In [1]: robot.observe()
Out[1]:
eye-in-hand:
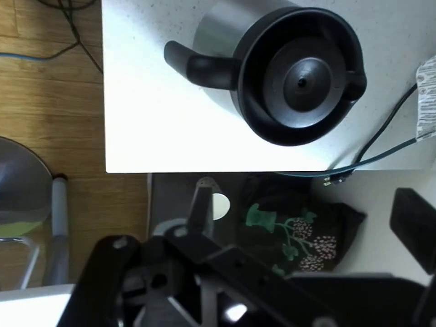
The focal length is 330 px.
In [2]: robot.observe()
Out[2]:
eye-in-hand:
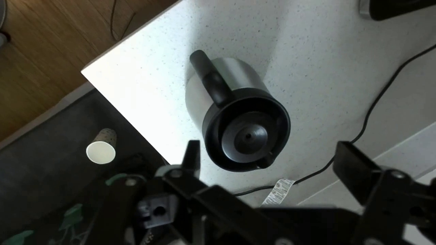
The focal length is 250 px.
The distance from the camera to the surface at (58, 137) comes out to 88.0 cm.
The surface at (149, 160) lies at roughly 99.0 cm from the camera.
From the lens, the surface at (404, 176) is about 11.4 cm away.
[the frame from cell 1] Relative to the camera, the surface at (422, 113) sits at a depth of 53.6 cm.
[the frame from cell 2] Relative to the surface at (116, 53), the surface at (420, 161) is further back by 28.0 cm.
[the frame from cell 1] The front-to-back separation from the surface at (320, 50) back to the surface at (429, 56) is 24.0 cm.
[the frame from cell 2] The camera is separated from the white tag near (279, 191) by 65.1 cm.
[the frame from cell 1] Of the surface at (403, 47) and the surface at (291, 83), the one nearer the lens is the surface at (291, 83).
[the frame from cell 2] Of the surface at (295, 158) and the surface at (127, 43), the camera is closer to the surface at (127, 43).
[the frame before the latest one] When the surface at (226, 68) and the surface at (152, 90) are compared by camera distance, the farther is the surface at (152, 90).
